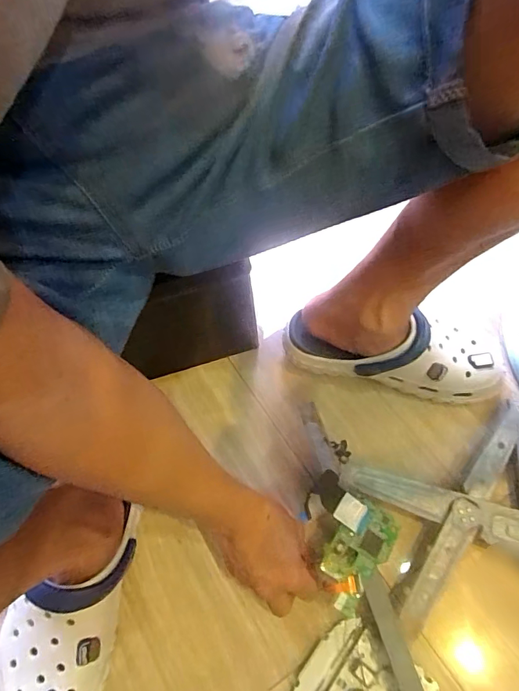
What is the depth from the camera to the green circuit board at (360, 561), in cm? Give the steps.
Edge pixels: (390, 514), (335, 608)
Physical span across the view ≈ 11.0 cm
Apparent span = √((390 - 335)² + (608 - 514)²) = 109 px
Focal length ≈ 440 px
Distance from the camera = focal length · physical span / apparent span = 440 · 11.0 / 109 = 44.4 cm
